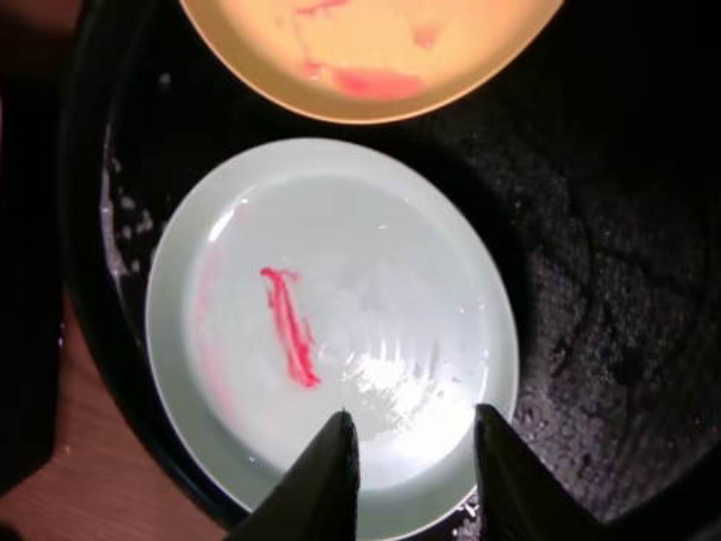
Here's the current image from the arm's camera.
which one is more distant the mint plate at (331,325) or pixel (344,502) mint plate at (331,325)
